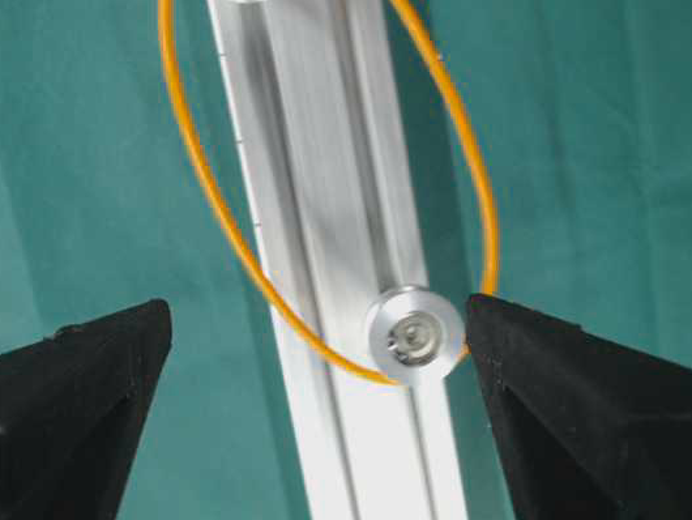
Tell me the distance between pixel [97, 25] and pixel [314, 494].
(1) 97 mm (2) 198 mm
(2) 198 mm

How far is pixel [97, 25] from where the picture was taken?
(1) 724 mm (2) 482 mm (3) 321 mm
(3) 321 mm

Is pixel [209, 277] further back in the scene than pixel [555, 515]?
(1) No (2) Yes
(2) Yes

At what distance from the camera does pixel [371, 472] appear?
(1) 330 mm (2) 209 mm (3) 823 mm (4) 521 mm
(1) 330 mm

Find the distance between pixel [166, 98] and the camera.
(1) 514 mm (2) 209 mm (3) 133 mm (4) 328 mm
(4) 328 mm

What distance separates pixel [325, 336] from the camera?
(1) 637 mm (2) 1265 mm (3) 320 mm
(3) 320 mm

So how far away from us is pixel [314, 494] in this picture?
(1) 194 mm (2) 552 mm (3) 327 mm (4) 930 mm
(3) 327 mm

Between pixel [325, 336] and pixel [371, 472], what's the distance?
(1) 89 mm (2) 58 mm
(2) 58 mm

